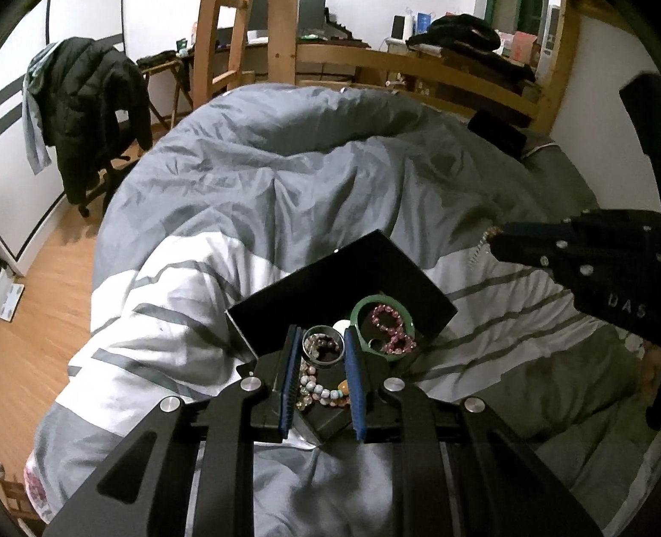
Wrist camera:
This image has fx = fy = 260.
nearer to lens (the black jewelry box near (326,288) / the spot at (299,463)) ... spot at (299,463)
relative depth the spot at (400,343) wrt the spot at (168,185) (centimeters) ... -4
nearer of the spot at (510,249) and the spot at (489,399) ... spot at (510,249)
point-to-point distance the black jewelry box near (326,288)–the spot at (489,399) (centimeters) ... 19
